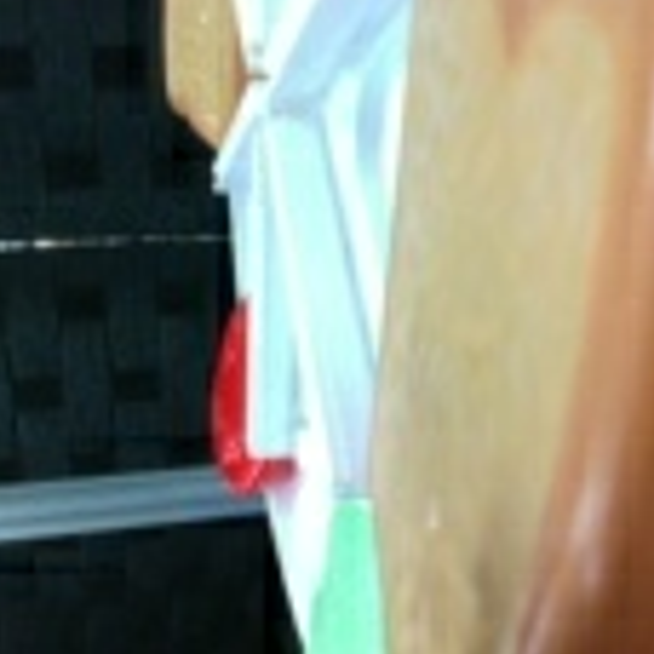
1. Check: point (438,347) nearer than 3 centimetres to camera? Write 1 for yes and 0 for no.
0
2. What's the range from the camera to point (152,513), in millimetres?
558
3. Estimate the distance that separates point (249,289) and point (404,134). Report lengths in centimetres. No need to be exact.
19
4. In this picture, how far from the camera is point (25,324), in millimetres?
682
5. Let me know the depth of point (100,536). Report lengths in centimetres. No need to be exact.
75
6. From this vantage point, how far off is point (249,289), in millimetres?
293
